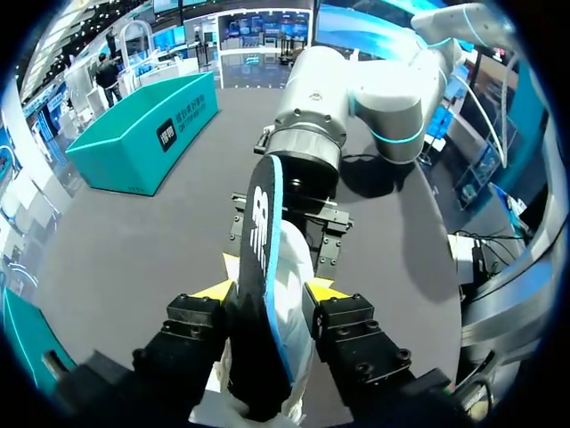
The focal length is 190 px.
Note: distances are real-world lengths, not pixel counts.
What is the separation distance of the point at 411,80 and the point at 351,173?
0.749 ft

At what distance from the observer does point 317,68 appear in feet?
0.65

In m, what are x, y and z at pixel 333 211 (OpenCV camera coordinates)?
(0.056, -0.002, 0.187)

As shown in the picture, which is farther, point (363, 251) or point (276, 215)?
point (363, 251)

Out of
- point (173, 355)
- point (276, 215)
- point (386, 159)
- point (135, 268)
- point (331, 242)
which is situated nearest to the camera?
point (173, 355)

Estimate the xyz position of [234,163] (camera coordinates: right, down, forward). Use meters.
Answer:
(-0.089, -0.100, 0.365)

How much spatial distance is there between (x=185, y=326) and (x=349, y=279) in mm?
223

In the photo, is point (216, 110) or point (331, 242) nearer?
point (331, 242)

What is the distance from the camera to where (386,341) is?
5.3 cm

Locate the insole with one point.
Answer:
(260,232)

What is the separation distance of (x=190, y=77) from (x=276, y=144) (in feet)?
1.70

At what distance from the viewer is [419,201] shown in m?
0.32

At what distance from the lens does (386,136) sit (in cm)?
22.8

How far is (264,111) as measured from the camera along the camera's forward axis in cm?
51.0

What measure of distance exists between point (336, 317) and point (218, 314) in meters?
0.06

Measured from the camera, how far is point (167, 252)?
0.25 metres

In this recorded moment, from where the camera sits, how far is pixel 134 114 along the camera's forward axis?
16.76 inches

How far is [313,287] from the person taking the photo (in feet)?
0.35
